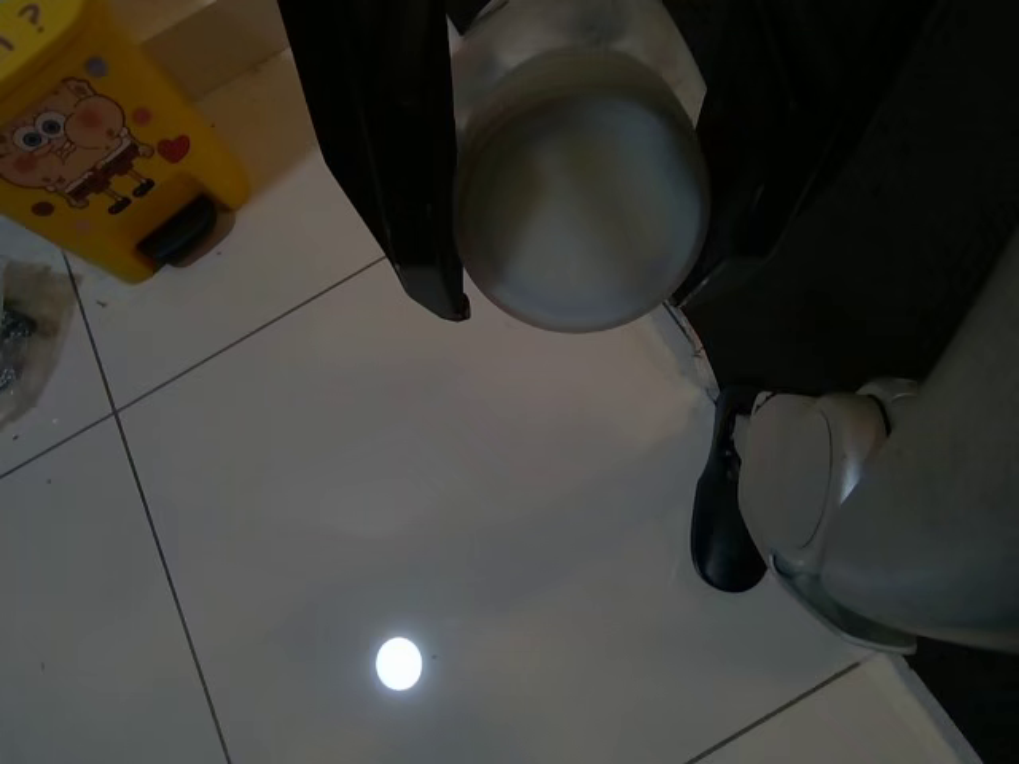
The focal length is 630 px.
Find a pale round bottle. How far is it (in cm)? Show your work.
Location: (581, 198)
Endpoints: (458, 167), (704, 163)
Size in the image = √((704 - 458)² + (167 - 163)²) = 246 px
Actual size ≈ 3.3 cm
Distance from the camera = focal length × actual size / size in the image = 630 × 3.3 / 246 = 8.5 cm
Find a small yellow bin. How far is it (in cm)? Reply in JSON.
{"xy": [104, 134], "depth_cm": 52.0}
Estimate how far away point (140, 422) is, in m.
0.663
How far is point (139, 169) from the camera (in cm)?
57.6
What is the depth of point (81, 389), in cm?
67.8
